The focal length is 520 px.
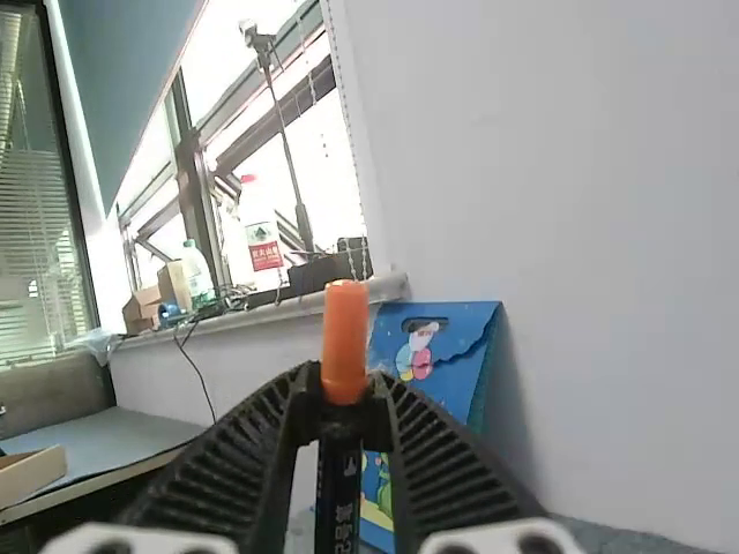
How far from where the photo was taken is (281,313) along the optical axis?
864 millimetres

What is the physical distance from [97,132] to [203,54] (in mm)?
1123

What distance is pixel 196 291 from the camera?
142.6 centimetres

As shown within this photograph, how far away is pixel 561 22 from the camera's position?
464mm

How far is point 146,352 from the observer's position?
162.9 centimetres

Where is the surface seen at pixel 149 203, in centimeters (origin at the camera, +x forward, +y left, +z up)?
(198.8, 87.9, 28.1)

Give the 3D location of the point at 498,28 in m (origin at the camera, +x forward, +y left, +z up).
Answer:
(0.516, -0.116, 0.246)

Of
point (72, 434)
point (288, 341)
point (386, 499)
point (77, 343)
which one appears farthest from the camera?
point (77, 343)

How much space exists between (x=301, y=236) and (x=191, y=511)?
37.52 inches

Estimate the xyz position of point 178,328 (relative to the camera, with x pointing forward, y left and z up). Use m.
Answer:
(1.291, 0.500, -0.126)

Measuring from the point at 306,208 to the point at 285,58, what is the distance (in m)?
0.31

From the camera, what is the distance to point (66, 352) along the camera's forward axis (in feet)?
7.66

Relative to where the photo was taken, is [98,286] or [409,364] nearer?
[409,364]

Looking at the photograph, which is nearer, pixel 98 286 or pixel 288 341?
pixel 288 341

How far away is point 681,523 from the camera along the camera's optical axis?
43.3 centimetres

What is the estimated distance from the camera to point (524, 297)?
52.3 centimetres

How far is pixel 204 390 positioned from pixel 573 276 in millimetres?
1030

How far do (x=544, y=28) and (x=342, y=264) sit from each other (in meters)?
0.41

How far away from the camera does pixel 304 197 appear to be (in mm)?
1013

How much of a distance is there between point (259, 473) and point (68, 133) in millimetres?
2894

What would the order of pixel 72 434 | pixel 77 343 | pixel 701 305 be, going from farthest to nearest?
pixel 77 343 → pixel 72 434 → pixel 701 305

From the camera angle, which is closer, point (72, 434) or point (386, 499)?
point (386, 499)

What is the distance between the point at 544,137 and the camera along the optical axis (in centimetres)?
48.8
